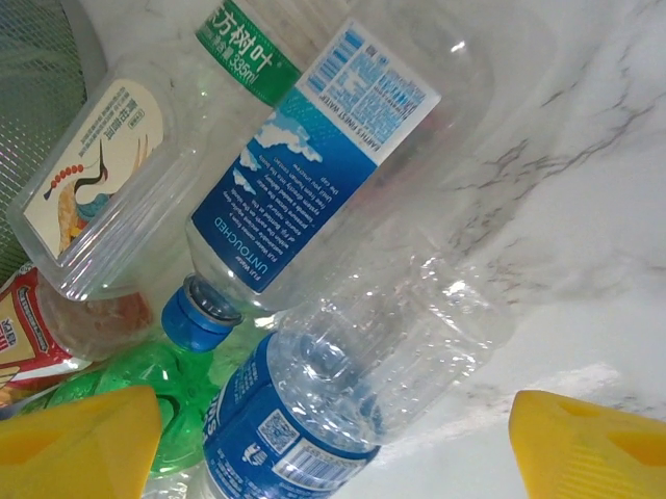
What's the as-the-crow-flies distance from the pale picture label @ (99, 177) to the blue label @ (312, 177)?
Going straight from the pale picture label @ (99, 177) to the blue label @ (312, 177) covers 8.5 cm.
Please report the distance between the lens and the blue label @ (312, 177).
From where the picture was taken, the blue label @ (312, 177) is about 13.5 cm away.
What depth does the camera see the pale picture label @ (99, 177) at?
The estimated depth of the pale picture label @ (99, 177) from the camera is 15.5 cm.
distance from camera to point (96, 30)?
The estimated depth of point (96, 30) from the camera is 22.1 cm.
checking depth order, point (241, 232) or point (146, 424) nearer the camera?
Of point (241, 232) and point (146, 424), the lower depth value goes to point (146, 424).
how far away is point (527, 150) from the camera in this shot
The distance between the lens and point (527, 150) is 16.3 cm.
What's the depth to point (179, 96)?
The distance between the camera and point (179, 96) comes out to 14.5 cm.
